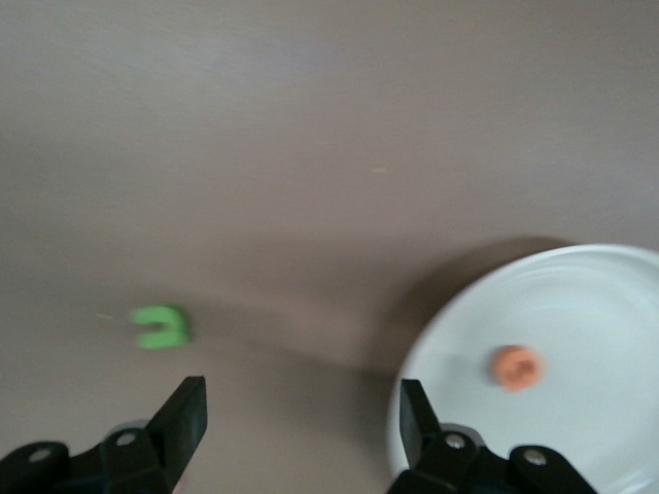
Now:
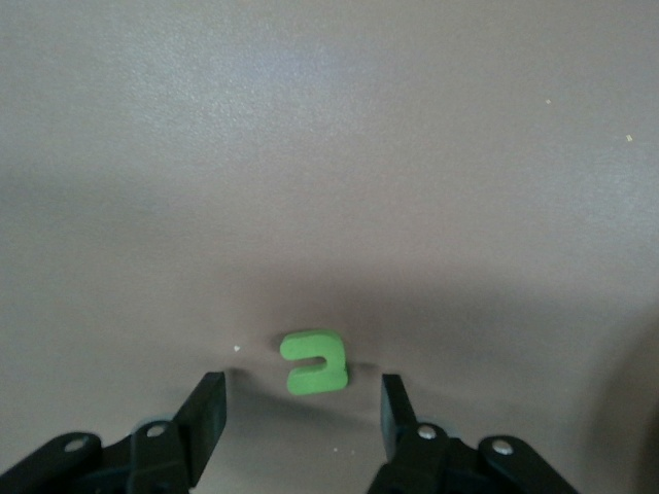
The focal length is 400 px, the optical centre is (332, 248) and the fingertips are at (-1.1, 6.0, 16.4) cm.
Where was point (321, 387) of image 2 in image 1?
[163, 343]
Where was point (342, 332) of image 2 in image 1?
[182, 305]
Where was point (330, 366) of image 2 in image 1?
[170, 329]
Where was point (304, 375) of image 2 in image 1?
[148, 335]
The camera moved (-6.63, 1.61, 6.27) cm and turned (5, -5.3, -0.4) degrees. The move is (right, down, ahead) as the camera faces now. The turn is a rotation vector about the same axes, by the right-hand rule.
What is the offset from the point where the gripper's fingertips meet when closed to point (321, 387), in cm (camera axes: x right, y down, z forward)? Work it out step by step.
Match in image 1: (163, 343)
Lens distortion: small
With the camera's turn undone = (163, 343) rotated by (-5, 5.3, 0.4) degrees = (201, 376)
Parallax in x = 201 - 321 = -120 px
Pixels from centre = 201 - 332 = -131 px
Depth = (focal length * move right - pixels from centre * move ahead) / parallax = (400 * (-6.63) - (-131) * 6.27) / (-120) = (-2652 - (-821.37)) / (-120) = -1830.63 / (-120) = 15.3 cm
Right of the camera = (x - centre x) * depth / focal length = (321 - 332) * 15.3 / 400 = -0.4 cm
Down from the camera = (y - centre y) * depth / focal length = (387 - 248) * 15.3 / 400 = 5.3 cm
From the fingertips = (right, down, depth) - fingertips = (-0.4, 5.3, 15.3) - (-1.1, 6.0, 16.4) = (0.7, -0.7, -1.1) cm
If I closed now, would that point be between the fingertips? yes
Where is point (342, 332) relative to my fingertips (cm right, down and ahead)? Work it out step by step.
Match in image 1: (182, 305)
Lens distortion: small
With the camera's turn undone = (182, 305) rotated by (-5, 5.3, 0.4) degrees = (220, 338)
Parallax in x = 220 - 342 = -122 px
Pixels from centre = 220 - 332 = -112 px
Depth = (focal length * move right - pixels from centre * move ahead) / parallax = (400 * (-6.63) - (-112) * 6.27) / (-122) = (-2652 - (-702.24)) / (-122) = -1949.76 / (-122) = 16.0 cm
Right of the camera = (x - centre x) * depth / focal length = (342 - 332) * 16.0 / 400 = 0.4 cm
Down from the camera = (y - centre y) * depth / focal length = (332 - 248) * 16.0 / 400 = 3.4 cm
From the fingertips = (right, down, depth) - fingertips = (0.4, 3.4, 16.0) - (-1.1, 6.0, 16.4) = (1.5, -2.6, -0.4) cm
If I closed now, would that point be between the fingertips? no
